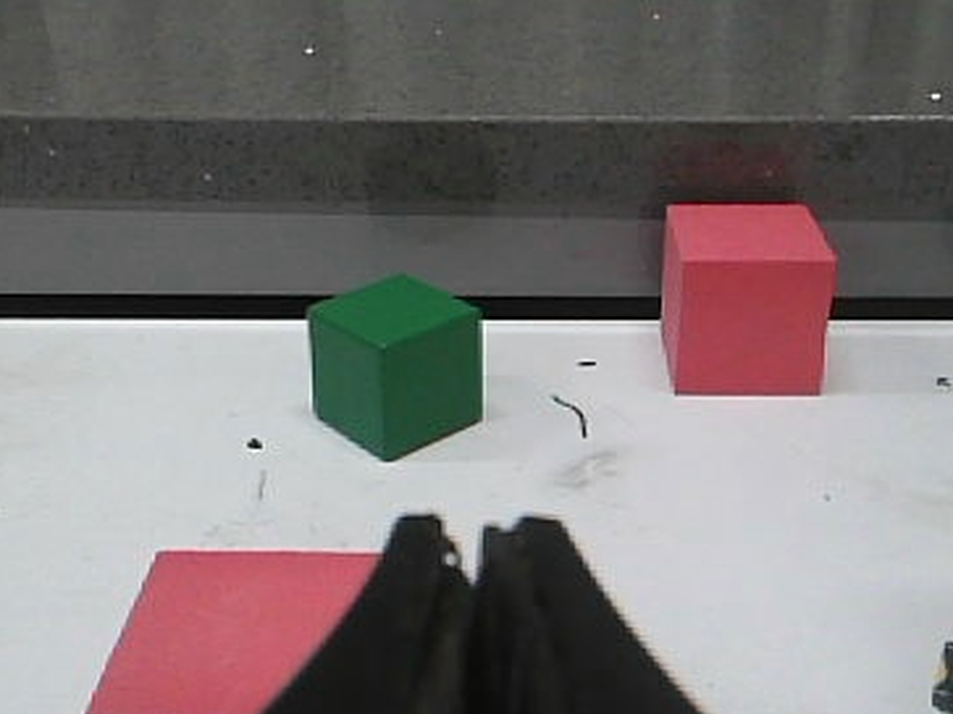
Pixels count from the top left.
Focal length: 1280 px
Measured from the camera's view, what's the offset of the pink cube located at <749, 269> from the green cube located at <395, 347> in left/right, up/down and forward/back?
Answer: right: 13.4cm, then up: 2.9cm, then forward: 3.3cm
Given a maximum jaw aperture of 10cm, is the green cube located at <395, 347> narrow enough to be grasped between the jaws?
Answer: yep
